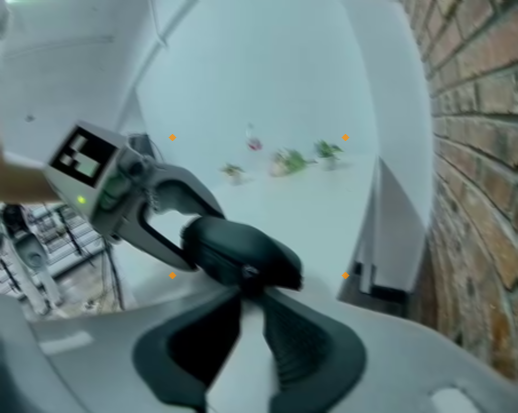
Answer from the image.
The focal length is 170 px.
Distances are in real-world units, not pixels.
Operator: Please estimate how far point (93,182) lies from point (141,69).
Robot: roughly 2.27 m
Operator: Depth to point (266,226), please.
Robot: roughly 0.27 m
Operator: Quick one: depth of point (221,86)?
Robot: roughly 0.90 m
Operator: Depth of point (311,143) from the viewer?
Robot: roughly 0.74 m
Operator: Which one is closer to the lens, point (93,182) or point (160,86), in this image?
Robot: point (93,182)
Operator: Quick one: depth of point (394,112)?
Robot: roughly 0.44 m
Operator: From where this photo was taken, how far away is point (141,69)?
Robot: roughly 1.37 m
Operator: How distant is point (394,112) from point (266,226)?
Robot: roughly 0.58 m
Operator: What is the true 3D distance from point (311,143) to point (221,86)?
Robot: roughly 0.66 m
